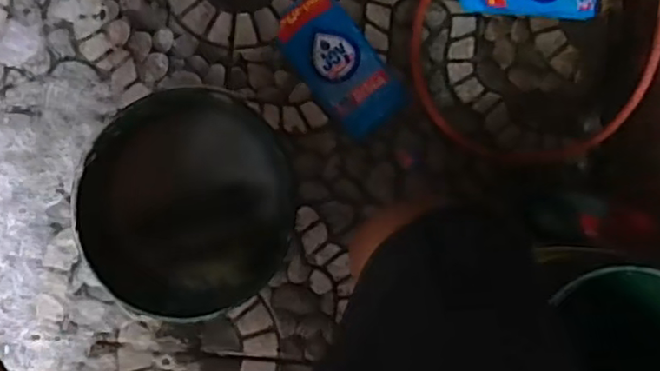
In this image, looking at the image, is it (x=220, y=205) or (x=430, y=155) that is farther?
(x=430, y=155)

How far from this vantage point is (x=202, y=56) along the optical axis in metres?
0.644

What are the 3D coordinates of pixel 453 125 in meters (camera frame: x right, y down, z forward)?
(0.130, -0.066, 0.699)

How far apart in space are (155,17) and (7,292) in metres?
0.317

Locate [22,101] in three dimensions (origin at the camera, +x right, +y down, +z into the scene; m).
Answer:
(-0.316, -0.086, 0.613)

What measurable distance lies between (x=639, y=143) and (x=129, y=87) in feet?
1.697

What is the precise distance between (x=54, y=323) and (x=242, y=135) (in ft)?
0.883

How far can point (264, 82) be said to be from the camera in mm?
656

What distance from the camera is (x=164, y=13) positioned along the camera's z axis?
63.7 centimetres

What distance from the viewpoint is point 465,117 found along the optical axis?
0.697 m

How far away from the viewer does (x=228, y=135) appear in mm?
624

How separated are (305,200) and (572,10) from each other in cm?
35.0

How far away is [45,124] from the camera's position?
0.617m

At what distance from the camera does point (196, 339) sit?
0.652 m

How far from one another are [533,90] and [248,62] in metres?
0.309

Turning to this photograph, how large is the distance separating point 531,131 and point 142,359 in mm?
475

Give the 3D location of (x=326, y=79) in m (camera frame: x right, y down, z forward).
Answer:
(-0.005, -0.113, 0.668)

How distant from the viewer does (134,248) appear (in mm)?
583

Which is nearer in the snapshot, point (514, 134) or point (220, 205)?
point (220, 205)

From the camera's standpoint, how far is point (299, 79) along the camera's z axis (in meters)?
0.663
